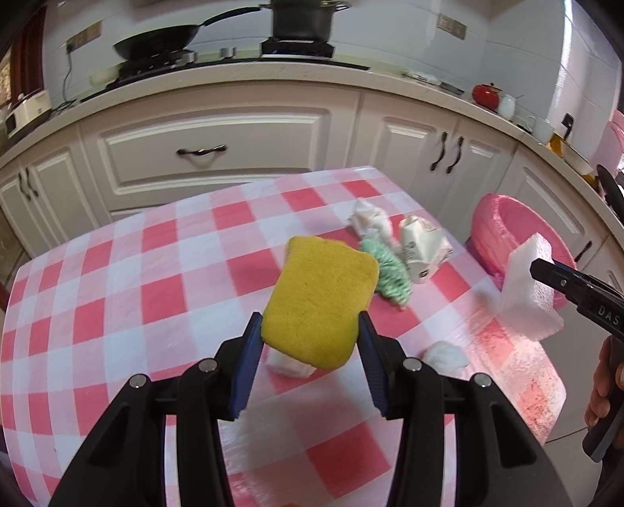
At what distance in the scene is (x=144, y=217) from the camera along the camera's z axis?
0.33 metres

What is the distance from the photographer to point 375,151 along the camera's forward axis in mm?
591

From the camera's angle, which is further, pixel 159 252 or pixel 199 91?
pixel 199 91

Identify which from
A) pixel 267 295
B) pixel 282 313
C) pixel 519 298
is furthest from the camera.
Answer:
pixel 267 295

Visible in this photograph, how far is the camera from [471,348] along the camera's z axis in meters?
0.23

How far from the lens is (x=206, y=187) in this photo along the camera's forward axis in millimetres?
598

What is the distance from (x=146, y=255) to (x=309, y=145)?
17.50 inches

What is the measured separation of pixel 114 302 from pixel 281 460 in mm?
253

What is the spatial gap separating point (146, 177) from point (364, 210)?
588 millimetres

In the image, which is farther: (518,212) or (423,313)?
(518,212)

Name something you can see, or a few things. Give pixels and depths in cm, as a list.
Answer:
- yellow sponge (320,303): 11.8 cm

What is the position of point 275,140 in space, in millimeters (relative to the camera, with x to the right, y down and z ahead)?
(-87, -270, 537)

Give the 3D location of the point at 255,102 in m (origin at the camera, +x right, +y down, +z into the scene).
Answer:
(-0.124, -0.333, 0.457)

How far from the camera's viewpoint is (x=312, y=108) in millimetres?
488

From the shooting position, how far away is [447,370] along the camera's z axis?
0.17 meters

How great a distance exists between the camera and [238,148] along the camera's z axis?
0.54 m

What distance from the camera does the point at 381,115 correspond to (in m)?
0.51

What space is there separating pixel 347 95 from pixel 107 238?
55.2 cm
